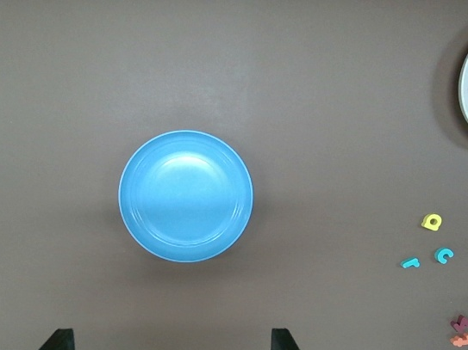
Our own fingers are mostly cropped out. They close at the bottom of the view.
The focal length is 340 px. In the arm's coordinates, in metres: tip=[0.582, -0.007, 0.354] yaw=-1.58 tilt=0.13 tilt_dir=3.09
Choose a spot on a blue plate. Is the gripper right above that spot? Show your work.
Blue plate: at (187, 191)
Where the gripper would land: (189, 201)
Error right in the picture ≈ -0.003 m
Error up in the picture ≈ 0.016 m
Picture right, in the arm's axes = (cos(yaw), sin(yaw)) = (cos(-1.58), sin(-1.58)) = (-0.009, -1.000)
Picture up, in the arm's axes = (-sin(yaw), cos(yaw)) = (1.000, -0.009)
Move = error right × picture right + error up × picture up = -0.003 × (-0.009, -1.000) + 0.016 × (1.000, -0.009) = (0.016, 0.003) m
New position = tip + move = (0.582, -0.007) + (0.016, 0.003) = (0.598, -0.004) m
Distance to move = √(0.016² + 0.003²) = 0.016 m
Lined up (within 0.02 m)? 0.016 < 0.02, so yes
